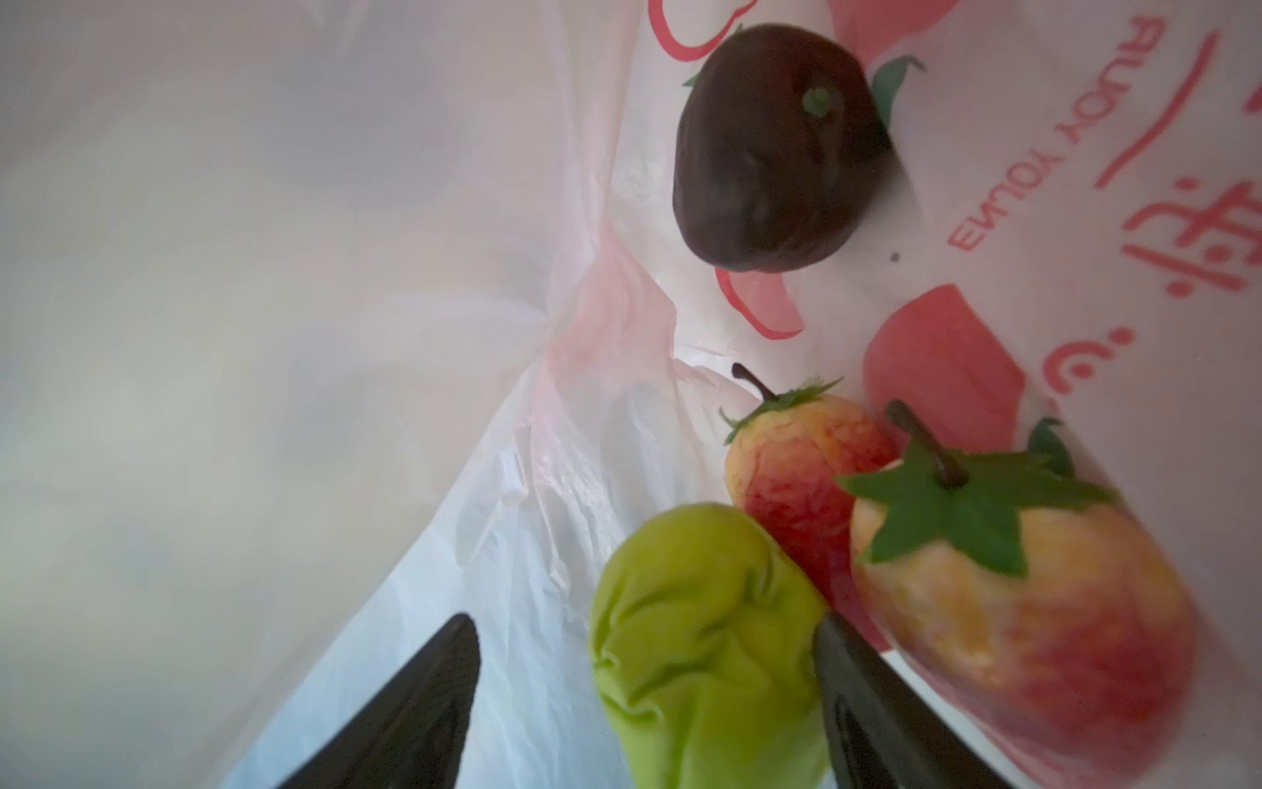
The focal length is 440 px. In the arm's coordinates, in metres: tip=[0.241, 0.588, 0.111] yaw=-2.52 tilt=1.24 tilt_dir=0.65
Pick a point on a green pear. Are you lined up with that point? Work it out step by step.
Green pear: at (704, 642)
Spot straight below the gripper: (733, 602)
Offset right in the picture: about 0.003 m
Offset up in the picture: about -0.004 m
Picture right, in the arm's axes = (cos(yaw), sin(yaw)) = (cos(-2.52), sin(-2.52)) = (-0.813, -0.582)
Picture up, in the arm's axes = (-sin(yaw), cos(yaw)) = (0.582, -0.813)
Move = offset right * picture right + offset up * picture up = 0.003 * (-0.813, -0.582) + (-0.004) * (0.582, -0.813) = (-0.005, 0.002) m
Goal = tip + move = (0.241, 0.588) + (-0.005, 0.002) = (0.236, 0.590) m
Length of the move = sqrt((-0.005)^2 + 0.002^2) = 0.005 m
Lined up (within 0.02 m)? 0.005 < 0.02, so yes
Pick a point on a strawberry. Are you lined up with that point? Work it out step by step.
Strawberry: at (806, 471)
Spot straight below the gripper: (733, 602)
Offset right in the picture: about -0.025 m, after correcting for the viewing angle (in raw pixels, the point is right of the landing spot)
Offset up in the picture: about 0.007 m
Picture right, in the arm's axes = (cos(yaw), sin(yaw)) = (cos(-2.52), sin(-2.52)) = (-0.813, -0.582)
Picture up, in the arm's axes = (-sin(yaw), cos(yaw)) = (0.582, -0.813)
Move = offset right * picture right + offset up * picture up = -0.025 * (-0.813, -0.582) + 0.007 * (0.582, -0.813) = (0.024, 0.009) m
Goal = tip + move = (0.241, 0.588) + (0.024, 0.009) = (0.265, 0.597) m
Length of the move = sqrt(0.024^2 + 0.009^2) = 0.026 m
Lined up (within 0.02 m)? 0.026 >= 0.02, so no
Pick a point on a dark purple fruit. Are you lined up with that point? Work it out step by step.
Dark purple fruit: at (771, 143)
Spot straight below the gripper: (733, 602)
Offset right in the picture: about -0.056 m, after correcting for the viewing angle (in raw pixels, the point is right of the landing spot)
Offset up in the picture: about 0.087 m
Picture right, in the arm's axes = (cos(yaw), sin(yaw)) = (cos(-2.52), sin(-2.52)) = (-0.813, -0.582)
Picture up, in the arm's axes = (-sin(yaw), cos(yaw)) = (0.582, -0.813)
Move = offset right * picture right + offset up * picture up = -0.056 * (-0.813, -0.582) + 0.087 * (0.582, -0.813) = (0.096, -0.038) m
Goal = tip + move = (0.241, 0.588) + (0.096, -0.038) = (0.337, 0.550) m
Length of the move = sqrt(0.096^2 + (-0.038)^2) = 0.103 m
Lined up (within 0.02 m)? 0.103 >= 0.02, so no
